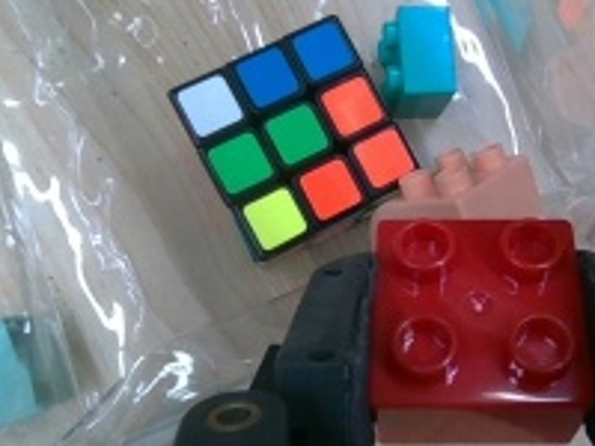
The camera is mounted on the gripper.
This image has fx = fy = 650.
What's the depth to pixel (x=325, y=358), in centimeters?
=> Maybe 7.2 centimeters.
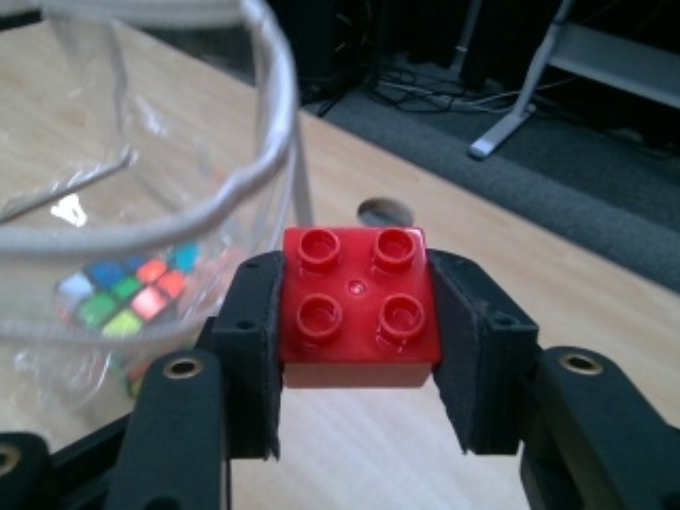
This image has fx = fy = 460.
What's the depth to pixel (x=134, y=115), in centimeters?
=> Maybe 46.9 centimeters.
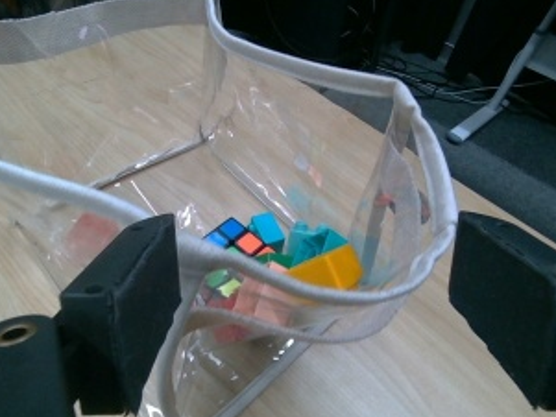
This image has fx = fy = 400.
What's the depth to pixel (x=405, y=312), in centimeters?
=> Maybe 34.4 centimeters.
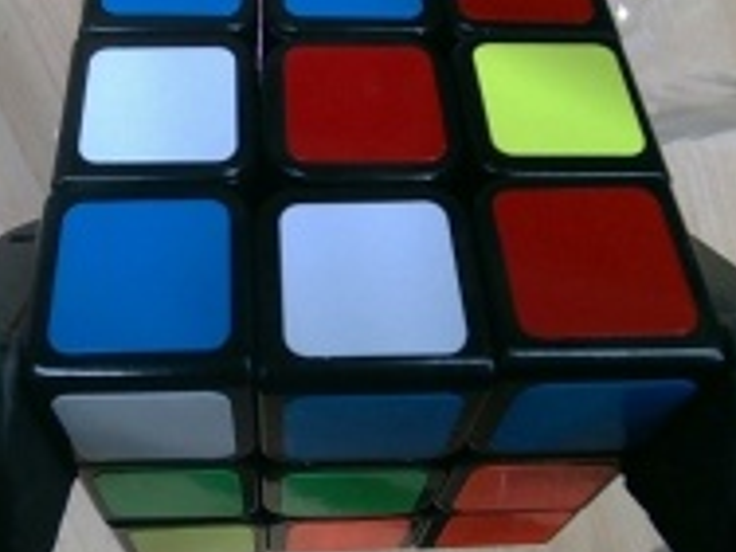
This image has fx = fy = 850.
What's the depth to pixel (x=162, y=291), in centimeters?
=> Maybe 7.0 centimeters.
